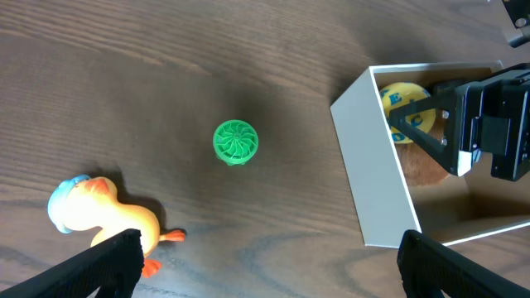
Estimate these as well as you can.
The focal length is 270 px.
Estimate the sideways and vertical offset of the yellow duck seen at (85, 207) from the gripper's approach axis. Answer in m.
0.164 meters left; 0.081 meters down.
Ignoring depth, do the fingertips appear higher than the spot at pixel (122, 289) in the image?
Yes.
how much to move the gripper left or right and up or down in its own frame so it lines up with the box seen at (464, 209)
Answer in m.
0.275 meters right; 0.166 meters down.
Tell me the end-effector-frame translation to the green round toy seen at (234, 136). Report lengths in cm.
3.6 centimeters left; 4.8 centimeters down; 20.8 centimeters forward.
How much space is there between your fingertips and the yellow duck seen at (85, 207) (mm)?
220 millimeters.
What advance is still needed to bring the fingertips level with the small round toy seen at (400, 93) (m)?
0.218 meters.
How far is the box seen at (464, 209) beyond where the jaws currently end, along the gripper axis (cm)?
22.5 centimeters.
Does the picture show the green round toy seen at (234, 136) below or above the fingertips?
Above.
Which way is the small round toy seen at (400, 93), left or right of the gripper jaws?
Right.
